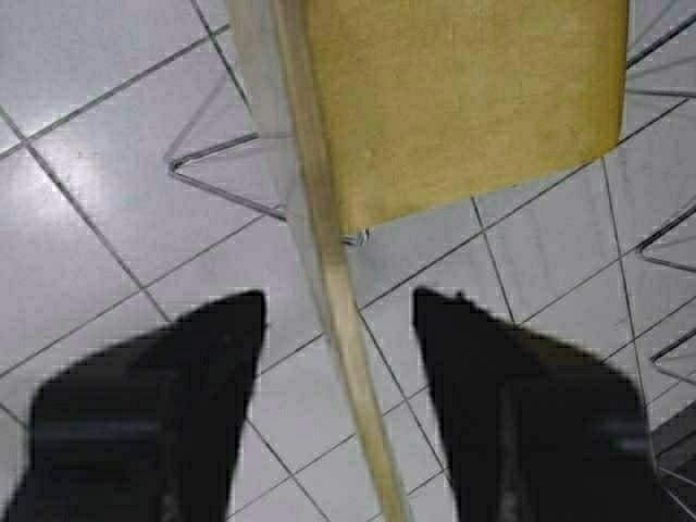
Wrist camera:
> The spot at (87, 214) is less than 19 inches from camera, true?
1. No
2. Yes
1
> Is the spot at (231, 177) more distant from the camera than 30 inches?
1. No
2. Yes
2
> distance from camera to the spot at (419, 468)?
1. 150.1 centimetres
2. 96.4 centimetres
1
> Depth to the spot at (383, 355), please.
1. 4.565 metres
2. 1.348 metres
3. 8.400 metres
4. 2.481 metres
2
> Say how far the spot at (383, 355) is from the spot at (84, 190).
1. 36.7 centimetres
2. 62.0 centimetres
2
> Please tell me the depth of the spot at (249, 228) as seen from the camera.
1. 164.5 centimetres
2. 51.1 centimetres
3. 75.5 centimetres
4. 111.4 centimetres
4
